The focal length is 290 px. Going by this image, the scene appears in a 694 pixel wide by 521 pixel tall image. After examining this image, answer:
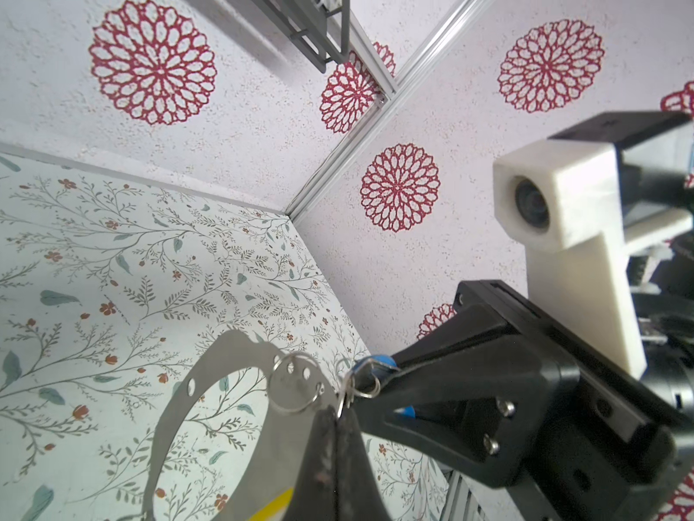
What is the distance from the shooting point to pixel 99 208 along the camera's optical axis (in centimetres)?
40.1

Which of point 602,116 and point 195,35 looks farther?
point 195,35

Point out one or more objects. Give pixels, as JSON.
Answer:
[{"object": "keyring", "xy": [272, 395]}]

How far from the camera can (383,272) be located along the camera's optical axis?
76.5cm

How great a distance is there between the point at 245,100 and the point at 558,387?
0.610 metres

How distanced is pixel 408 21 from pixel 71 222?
70.1 centimetres

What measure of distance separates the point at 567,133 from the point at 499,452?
0.401ft

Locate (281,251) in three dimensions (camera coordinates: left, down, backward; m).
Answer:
(0.158, -0.021, -0.684)

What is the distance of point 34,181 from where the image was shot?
1.166ft

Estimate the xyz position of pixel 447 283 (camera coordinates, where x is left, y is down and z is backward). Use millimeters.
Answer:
(-231, 50, -690)

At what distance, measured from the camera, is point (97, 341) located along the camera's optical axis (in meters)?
0.303

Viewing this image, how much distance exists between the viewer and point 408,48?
678 millimetres

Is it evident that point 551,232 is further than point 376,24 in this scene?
No

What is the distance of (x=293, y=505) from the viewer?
60mm

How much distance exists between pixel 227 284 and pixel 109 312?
7.02 inches

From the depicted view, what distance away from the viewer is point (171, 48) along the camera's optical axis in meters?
0.417

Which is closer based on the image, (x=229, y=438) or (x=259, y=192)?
(x=229, y=438)

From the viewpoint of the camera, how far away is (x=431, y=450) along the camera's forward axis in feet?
0.441
